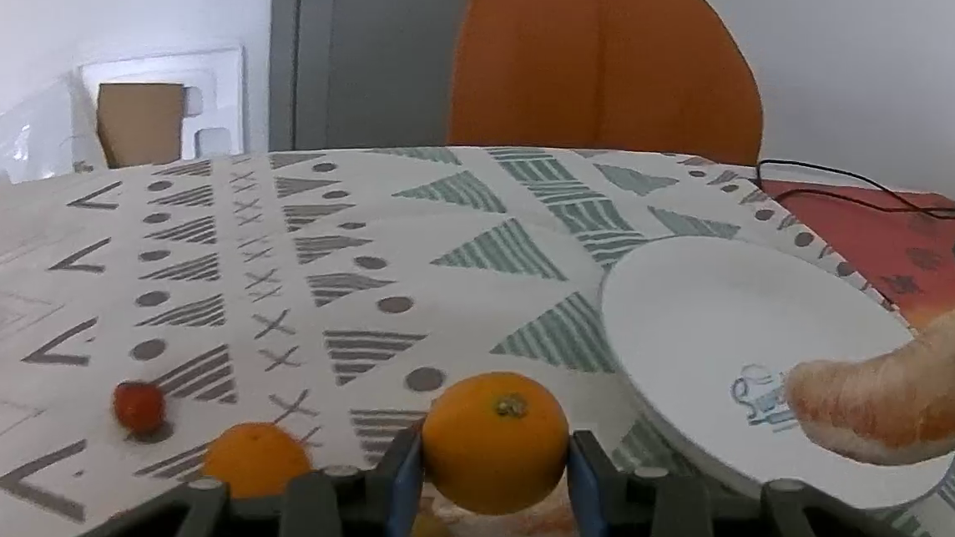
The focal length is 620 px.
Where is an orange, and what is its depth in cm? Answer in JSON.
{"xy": [493, 435], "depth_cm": 13.5}
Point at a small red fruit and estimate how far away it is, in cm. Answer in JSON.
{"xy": [136, 402], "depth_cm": 21.7}
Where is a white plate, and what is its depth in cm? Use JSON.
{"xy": [706, 322], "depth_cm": 33.0}
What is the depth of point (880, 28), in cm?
81.1
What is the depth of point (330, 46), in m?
1.477
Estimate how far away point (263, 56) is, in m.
1.430
